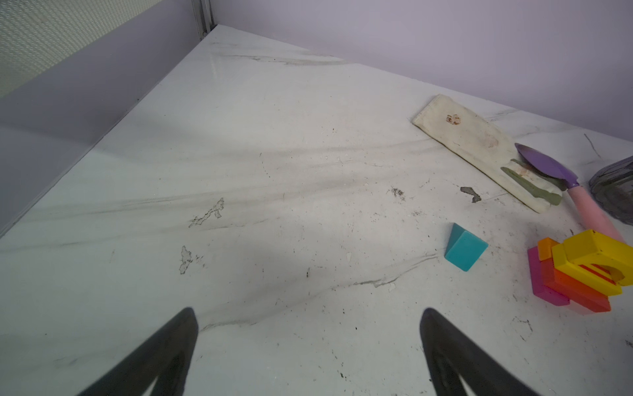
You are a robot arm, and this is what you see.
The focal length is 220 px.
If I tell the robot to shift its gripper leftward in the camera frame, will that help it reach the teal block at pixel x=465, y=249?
no
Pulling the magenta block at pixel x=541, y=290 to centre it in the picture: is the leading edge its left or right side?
left
